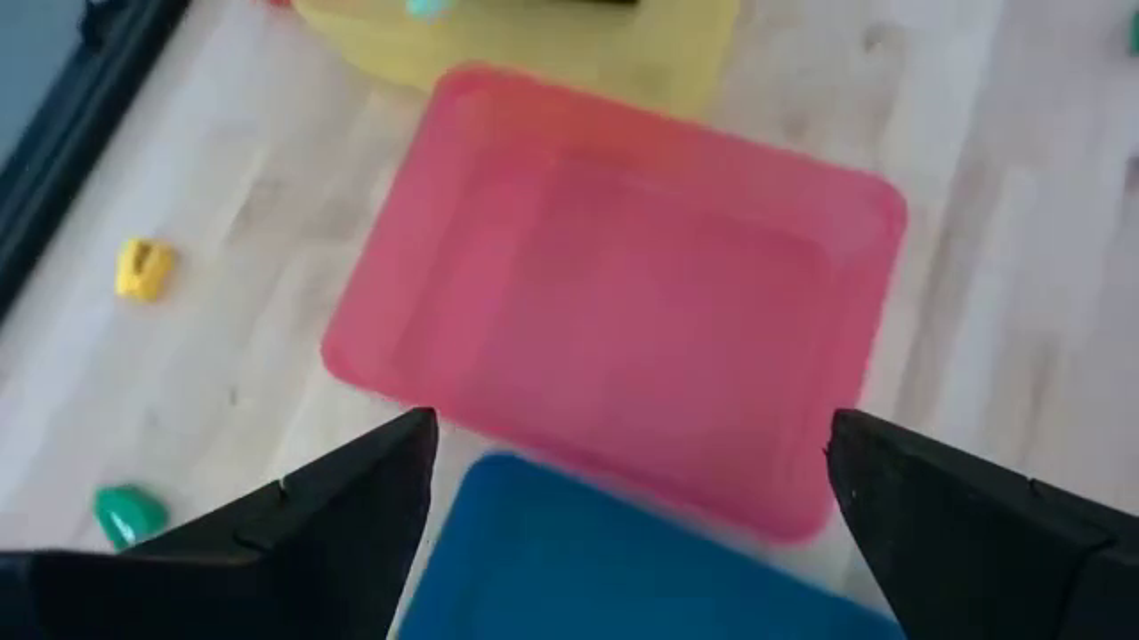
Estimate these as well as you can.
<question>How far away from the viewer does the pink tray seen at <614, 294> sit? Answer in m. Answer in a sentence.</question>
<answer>Its depth is about 0.351 m.</answer>
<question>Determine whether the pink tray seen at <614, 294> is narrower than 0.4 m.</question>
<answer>Yes</answer>
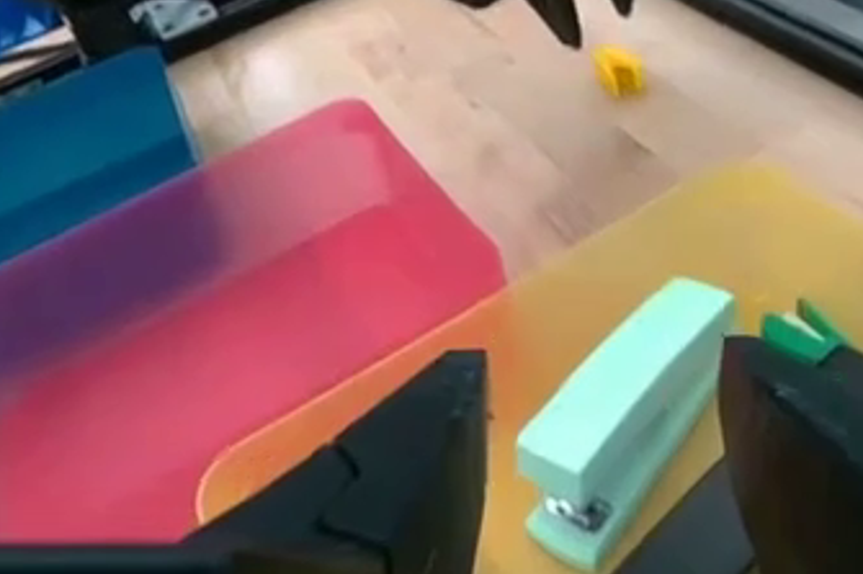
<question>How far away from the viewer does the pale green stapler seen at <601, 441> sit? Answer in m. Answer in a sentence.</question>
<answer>Its depth is about 0.273 m.</answer>
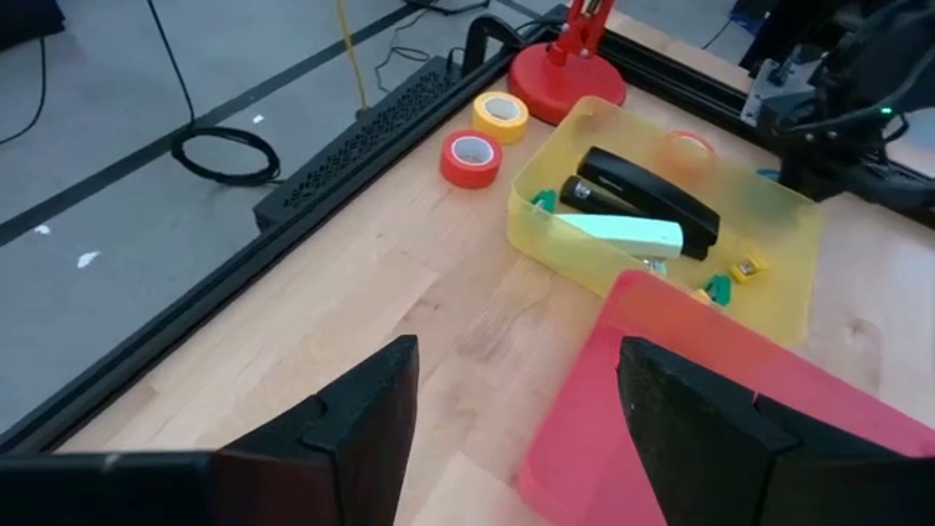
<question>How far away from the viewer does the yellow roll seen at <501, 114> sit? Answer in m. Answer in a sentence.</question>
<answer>Its depth is about 0.542 m.</answer>
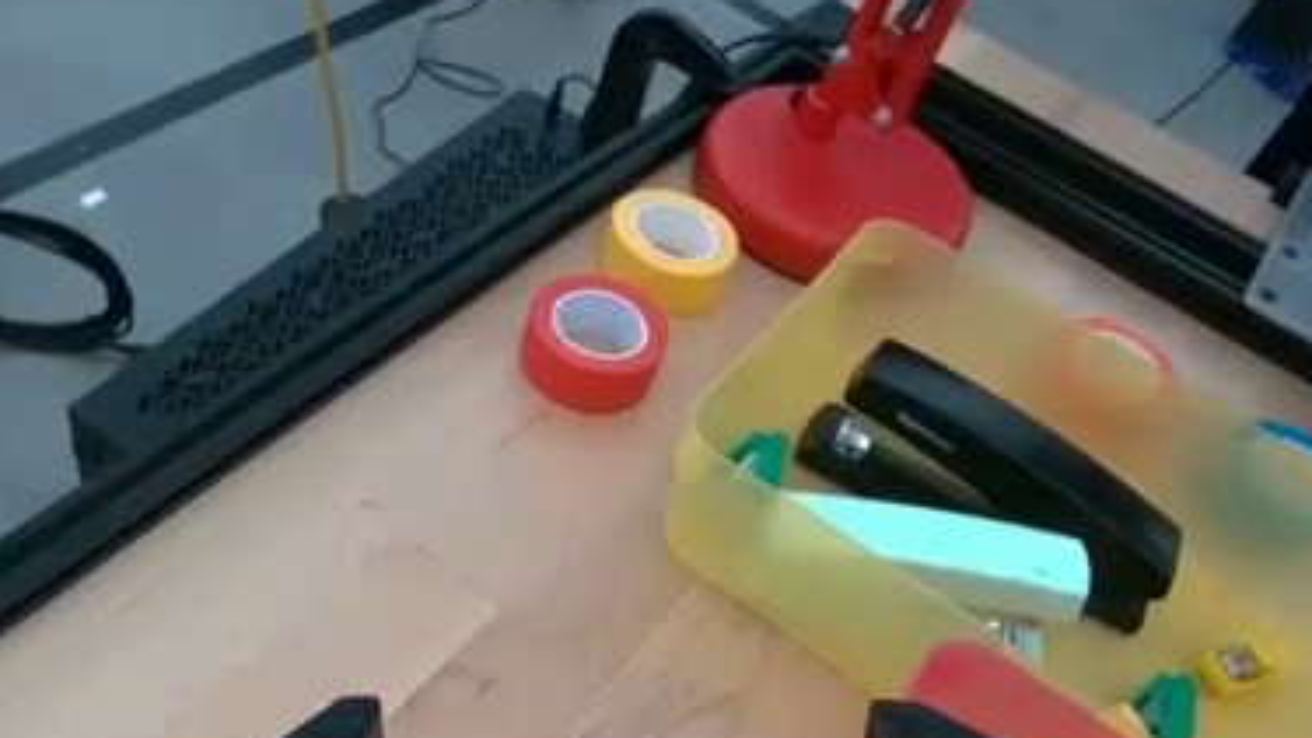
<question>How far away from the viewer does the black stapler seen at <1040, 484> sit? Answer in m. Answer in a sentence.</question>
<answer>Its depth is about 0.436 m.</answer>
